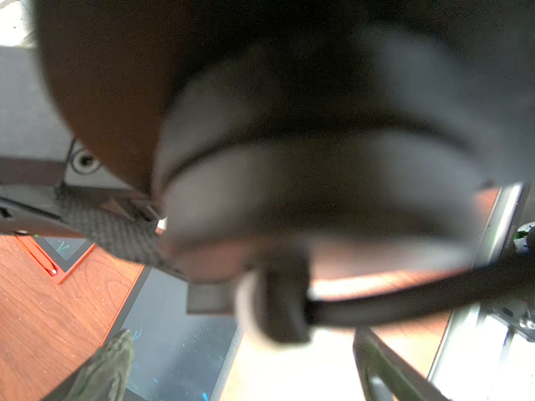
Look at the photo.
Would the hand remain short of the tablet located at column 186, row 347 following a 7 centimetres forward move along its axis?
yes
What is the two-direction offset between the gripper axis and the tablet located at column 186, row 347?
left by 6.4 centimetres, down by 15.2 centimetres
